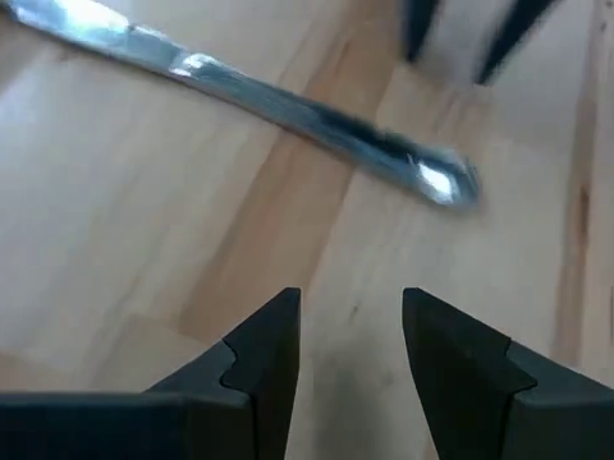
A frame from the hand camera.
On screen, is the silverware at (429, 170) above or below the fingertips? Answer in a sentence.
In the frame, the silverware at (429, 170) is above the fingertips.
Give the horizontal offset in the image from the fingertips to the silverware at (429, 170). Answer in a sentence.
Lining my fingers up with the silverware at (429, 170) takes a sideways move of 30 mm right.
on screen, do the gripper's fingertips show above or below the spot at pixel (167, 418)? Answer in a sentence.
The gripper's fingertips appear above the spot at pixel (167, 418) in the picture.
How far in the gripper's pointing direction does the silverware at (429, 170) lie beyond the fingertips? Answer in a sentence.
The approach depth from the fingertips to the silverware at (429, 170) is about 51 mm.
